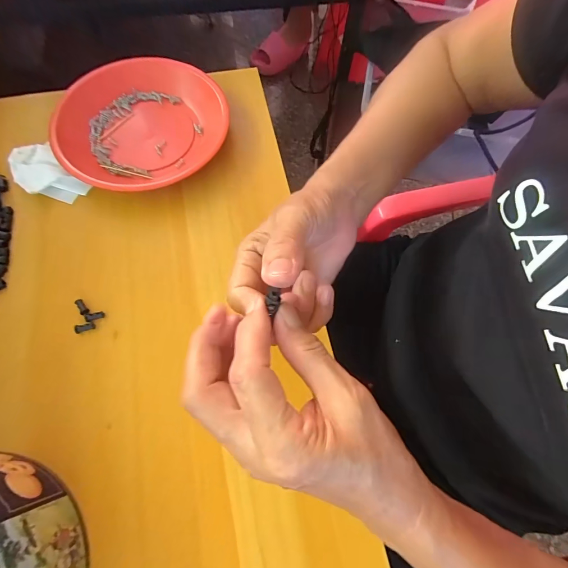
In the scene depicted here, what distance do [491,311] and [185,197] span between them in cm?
31.2

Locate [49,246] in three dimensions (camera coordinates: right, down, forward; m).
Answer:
(-0.244, -0.039, 0.347)

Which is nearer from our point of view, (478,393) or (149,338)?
(478,393)

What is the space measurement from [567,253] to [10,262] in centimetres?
45.3

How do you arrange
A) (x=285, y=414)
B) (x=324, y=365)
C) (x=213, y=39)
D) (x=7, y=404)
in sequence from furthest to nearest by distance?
(x=213, y=39), (x=7, y=404), (x=324, y=365), (x=285, y=414)

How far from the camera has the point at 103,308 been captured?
32.3 cm

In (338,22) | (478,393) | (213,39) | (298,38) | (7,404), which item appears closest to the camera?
(478,393)

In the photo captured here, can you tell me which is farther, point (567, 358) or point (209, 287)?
point (209, 287)

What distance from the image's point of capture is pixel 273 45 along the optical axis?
1.142 meters

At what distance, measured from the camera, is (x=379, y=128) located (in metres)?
0.289

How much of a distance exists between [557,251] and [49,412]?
38.4cm

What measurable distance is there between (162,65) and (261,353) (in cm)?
42.6

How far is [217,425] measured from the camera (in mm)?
169

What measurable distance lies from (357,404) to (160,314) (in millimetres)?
218

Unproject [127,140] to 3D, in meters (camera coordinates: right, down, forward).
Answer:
(-0.187, -0.172, 0.399)

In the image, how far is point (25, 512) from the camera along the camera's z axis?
0.222m

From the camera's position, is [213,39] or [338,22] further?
[213,39]

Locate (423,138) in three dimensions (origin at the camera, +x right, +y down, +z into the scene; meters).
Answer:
(0.129, -0.134, 0.308)

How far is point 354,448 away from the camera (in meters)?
0.162

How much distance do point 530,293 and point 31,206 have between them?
45.9 cm

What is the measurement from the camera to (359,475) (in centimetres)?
16.3

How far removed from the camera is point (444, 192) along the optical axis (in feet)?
1.427

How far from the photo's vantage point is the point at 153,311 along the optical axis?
0.320m
